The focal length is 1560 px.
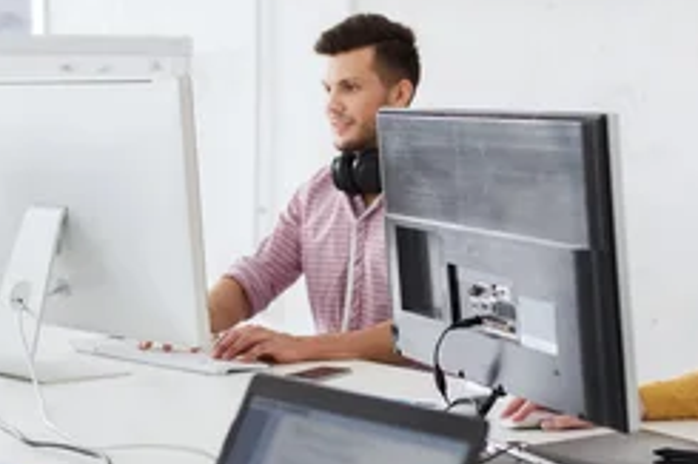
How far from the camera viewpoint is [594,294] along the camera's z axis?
164 centimetres

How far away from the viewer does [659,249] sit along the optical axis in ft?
11.3

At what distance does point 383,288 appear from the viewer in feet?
10.3

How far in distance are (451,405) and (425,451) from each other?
102cm

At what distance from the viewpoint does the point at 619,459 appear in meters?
1.86

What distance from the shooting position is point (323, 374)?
8.39 feet

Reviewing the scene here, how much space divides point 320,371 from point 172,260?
39 centimetres

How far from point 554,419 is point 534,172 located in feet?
1.63

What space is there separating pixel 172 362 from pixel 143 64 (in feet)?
3.15

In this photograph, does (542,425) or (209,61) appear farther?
(209,61)

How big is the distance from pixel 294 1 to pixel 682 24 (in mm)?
1311

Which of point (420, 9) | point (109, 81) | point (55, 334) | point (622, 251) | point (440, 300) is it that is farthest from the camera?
point (420, 9)

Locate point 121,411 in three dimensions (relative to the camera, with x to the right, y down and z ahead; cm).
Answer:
(-32, 25, 222)

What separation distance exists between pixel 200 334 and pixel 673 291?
4.76 feet

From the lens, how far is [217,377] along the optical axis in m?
2.53

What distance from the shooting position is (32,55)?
10.2 feet

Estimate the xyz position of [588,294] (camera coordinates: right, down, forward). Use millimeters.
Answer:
(255, 67, 1650)

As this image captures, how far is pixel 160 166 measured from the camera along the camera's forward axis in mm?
2278

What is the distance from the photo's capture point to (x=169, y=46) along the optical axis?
3.56 m

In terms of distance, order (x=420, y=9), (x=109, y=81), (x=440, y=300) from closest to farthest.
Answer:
(x=440, y=300) < (x=109, y=81) < (x=420, y=9)

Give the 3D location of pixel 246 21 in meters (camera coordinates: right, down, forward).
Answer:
(-0.29, -0.60, 4.46)

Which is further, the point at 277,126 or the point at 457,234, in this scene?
the point at 277,126

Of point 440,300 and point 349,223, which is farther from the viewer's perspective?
point 349,223
